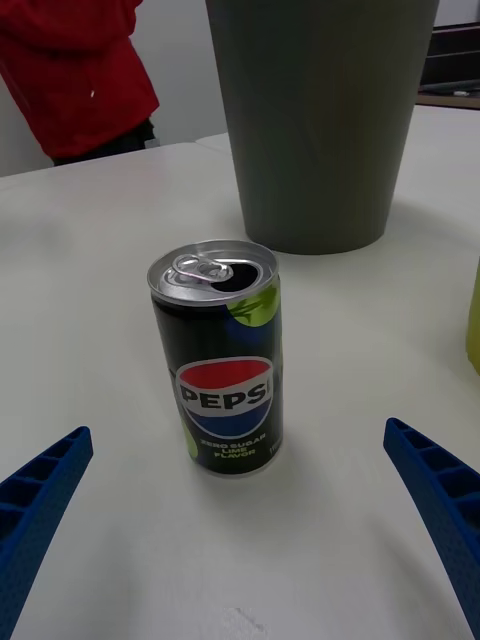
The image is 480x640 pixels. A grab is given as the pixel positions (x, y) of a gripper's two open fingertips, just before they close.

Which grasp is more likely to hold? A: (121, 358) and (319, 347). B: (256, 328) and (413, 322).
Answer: A

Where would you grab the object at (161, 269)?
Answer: [[135, 336], [303, 320]]

